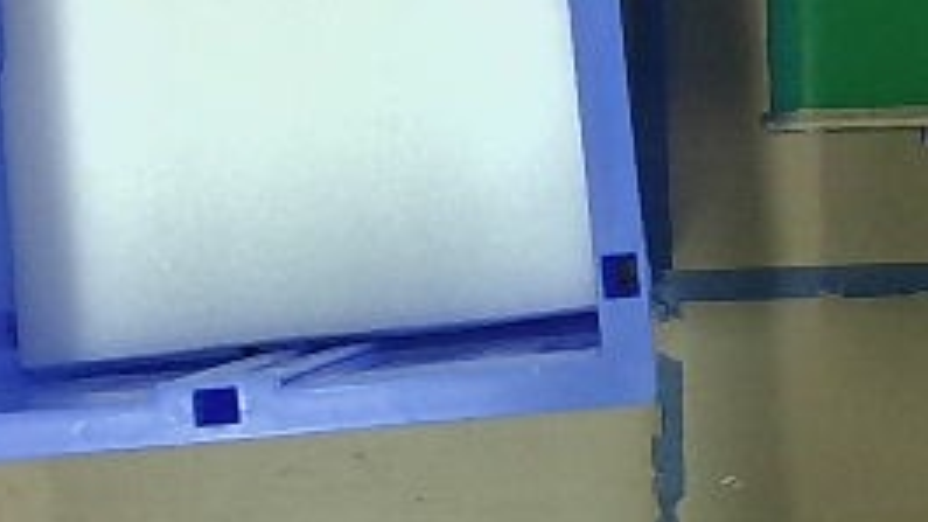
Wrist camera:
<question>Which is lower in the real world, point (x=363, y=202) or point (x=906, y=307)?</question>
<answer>point (x=906, y=307)</answer>
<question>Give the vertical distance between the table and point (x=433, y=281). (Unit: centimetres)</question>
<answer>3.6</answer>
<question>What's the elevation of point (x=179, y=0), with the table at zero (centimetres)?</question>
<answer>3.7</answer>
